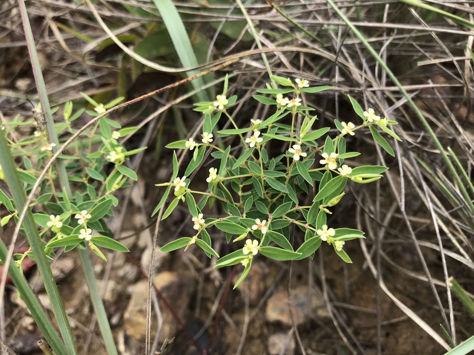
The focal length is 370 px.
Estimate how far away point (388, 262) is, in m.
0.284
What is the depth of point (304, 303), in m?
0.290
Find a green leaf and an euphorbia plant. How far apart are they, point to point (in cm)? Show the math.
Green leaf: at (279, 253), depth ≈ 16.9 cm
Euphorbia plant: at (273, 178), depth ≈ 19.5 cm
Offset in the image plane ≈ 3.4 cm
Depth offset = 19.5 - 16.9 = 2.6 cm
Straight-line distance = sqrt(offset in the image plane^2 + depth offset^2) = sqrt(3.4^2 + 2.6^2) = 4.3 cm
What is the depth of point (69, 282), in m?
0.288
